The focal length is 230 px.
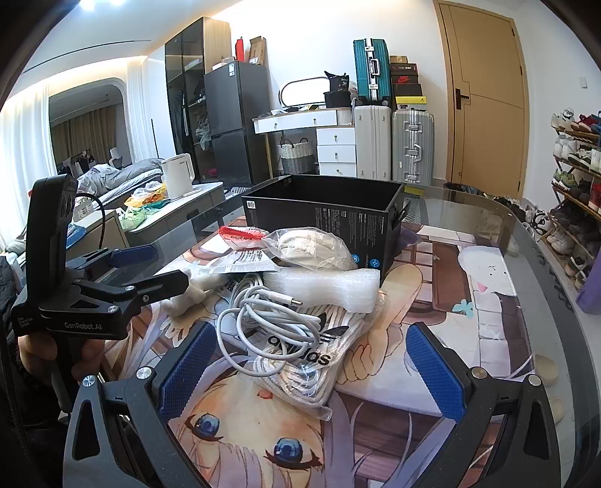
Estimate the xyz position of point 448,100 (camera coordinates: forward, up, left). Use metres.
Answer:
(1.496, 1.515, -1.288)

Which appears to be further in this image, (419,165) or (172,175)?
(419,165)

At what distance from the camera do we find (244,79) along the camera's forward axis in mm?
1702

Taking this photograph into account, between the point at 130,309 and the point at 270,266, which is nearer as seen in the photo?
the point at 130,309

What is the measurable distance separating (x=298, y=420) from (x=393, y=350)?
0.087 meters

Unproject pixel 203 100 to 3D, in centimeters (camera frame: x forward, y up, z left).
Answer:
(196.8, 184.1, 125.9)

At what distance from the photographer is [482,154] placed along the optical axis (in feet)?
5.362

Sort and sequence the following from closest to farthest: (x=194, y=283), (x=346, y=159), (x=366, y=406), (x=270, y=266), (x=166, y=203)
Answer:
(x=366, y=406), (x=270, y=266), (x=194, y=283), (x=166, y=203), (x=346, y=159)

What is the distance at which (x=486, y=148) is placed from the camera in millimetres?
1574

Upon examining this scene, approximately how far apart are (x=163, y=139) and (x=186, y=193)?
7.848 ft

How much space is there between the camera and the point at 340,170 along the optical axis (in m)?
1.907

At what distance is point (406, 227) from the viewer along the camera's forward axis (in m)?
0.328

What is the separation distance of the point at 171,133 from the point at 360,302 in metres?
3.370

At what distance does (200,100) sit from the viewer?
1.945 m

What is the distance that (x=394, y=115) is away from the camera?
1.460 m

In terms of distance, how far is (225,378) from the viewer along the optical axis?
14.5cm

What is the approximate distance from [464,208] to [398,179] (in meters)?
1.440

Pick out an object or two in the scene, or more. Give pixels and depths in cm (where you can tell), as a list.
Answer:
- coiled white cable [263,319]
- white foam sheet [323,287]: 16.0 cm
